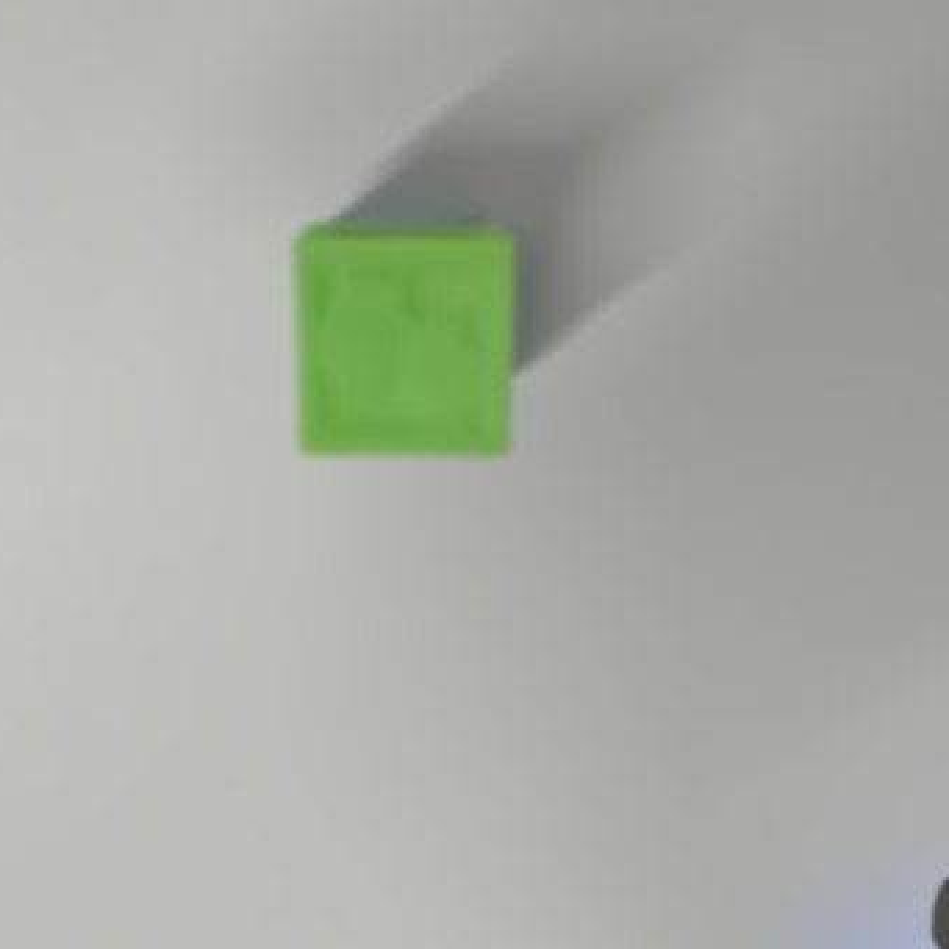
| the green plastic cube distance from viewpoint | 13.6 inches |
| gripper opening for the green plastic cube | 2.1 inches |
